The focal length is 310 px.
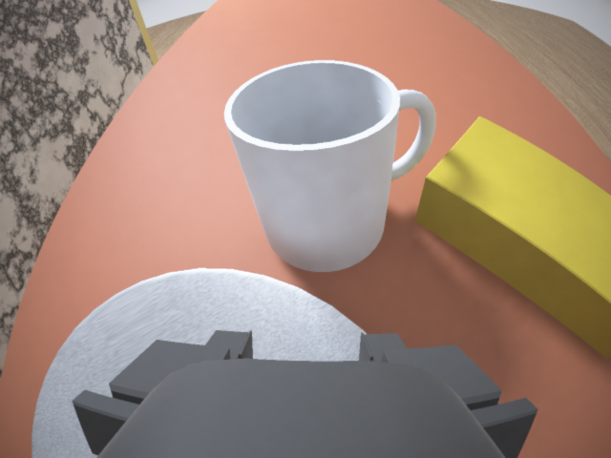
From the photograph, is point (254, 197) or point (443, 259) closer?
point (254, 197)

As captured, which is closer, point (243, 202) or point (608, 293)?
point (608, 293)

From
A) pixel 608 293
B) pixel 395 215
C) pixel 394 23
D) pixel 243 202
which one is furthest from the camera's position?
pixel 394 23

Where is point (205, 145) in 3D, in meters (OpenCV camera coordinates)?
(-0.089, -0.075, 0.263)

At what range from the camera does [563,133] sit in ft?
0.763

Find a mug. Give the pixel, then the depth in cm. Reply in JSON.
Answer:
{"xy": [326, 181], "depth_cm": 11.9}

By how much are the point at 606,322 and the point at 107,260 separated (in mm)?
324

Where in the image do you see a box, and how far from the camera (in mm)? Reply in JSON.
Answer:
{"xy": [527, 225], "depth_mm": 132}

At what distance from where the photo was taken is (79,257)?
205mm

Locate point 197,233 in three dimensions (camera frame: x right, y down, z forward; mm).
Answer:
(-74, 3, 205)

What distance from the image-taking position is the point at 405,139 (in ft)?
0.783

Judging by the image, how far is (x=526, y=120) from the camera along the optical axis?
24.6cm

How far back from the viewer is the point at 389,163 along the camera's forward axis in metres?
0.134

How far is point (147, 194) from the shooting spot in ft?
0.772

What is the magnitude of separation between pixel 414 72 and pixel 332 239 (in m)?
0.265

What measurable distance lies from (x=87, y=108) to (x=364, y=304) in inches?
32.33

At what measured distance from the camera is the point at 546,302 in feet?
0.453

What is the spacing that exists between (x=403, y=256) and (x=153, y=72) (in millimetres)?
460

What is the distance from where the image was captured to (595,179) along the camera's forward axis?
194 millimetres
